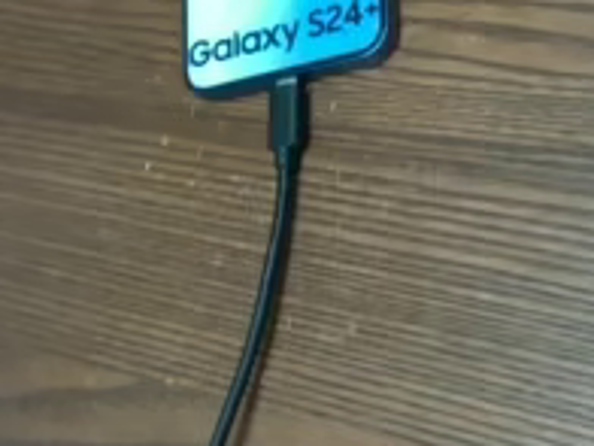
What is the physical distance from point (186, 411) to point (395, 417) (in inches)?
2.95

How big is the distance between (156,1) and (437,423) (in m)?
0.18

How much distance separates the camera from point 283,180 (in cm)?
31.1

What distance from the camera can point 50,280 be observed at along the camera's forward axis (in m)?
0.36

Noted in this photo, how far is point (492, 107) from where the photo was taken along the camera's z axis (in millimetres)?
283

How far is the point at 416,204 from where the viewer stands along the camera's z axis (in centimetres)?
29.0

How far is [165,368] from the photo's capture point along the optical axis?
32.8 cm

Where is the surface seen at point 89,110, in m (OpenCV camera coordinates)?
(-0.070, -0.038, 0.369)

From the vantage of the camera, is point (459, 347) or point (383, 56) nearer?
point (459, 347)

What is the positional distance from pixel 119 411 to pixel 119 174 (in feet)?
0.26

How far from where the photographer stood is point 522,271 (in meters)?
0.27

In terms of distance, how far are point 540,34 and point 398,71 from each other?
4.6cm

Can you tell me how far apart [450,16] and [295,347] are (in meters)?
0.11

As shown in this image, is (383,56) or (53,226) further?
(53,226)

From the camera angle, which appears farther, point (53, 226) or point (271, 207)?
point (53, 226)

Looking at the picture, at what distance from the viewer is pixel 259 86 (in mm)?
325

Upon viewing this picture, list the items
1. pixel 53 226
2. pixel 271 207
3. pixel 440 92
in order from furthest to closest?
pixel 53 226
pixel 271 207
pixel 440 92

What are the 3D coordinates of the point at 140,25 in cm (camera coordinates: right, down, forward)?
(-5.1, -6.7, 36.3)

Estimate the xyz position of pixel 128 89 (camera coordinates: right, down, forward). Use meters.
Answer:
(-0.055, -0.045, 0.360)

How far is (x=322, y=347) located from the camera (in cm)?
29.8

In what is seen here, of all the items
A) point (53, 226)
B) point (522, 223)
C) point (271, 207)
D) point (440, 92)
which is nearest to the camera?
point (522, 223)

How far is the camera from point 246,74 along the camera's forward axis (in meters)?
0.32

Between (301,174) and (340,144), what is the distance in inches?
0.63
